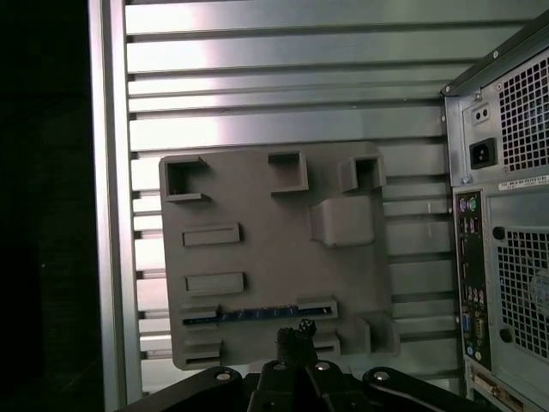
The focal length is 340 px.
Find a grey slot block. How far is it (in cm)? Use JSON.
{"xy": [341, 223], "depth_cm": 19.5}
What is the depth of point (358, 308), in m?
0.33
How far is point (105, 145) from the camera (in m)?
0.34
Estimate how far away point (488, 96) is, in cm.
29.3
